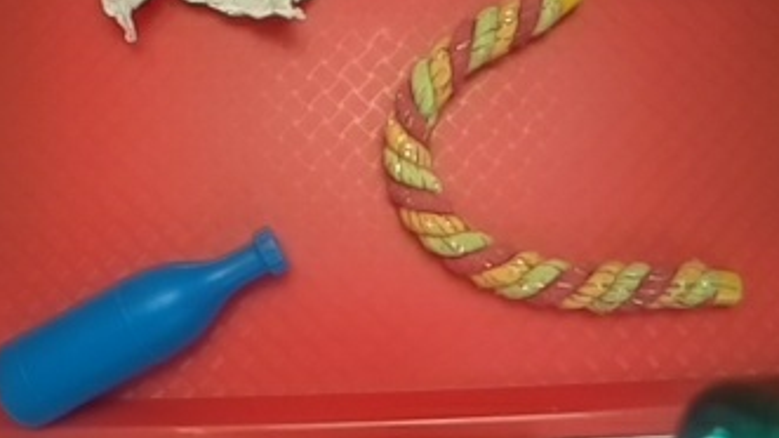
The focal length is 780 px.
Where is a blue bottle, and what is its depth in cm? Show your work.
Position in the image: (142, 321)
Opposite edges: (118, 283), (160, 361)
Apparent span = sqrt((160 - 118)^2 + (361 - 283)^2) = 89 px
Physical span: about 3.1 cm
Distance from the camera = focal length * physical span / apparent span = 780 * 3.1 / 89 = 27.2 cm
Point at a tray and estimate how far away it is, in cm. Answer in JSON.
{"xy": [718, 114], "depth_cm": 30.7}
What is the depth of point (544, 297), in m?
0.288
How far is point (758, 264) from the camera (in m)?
0.302
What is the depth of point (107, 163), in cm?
30.2
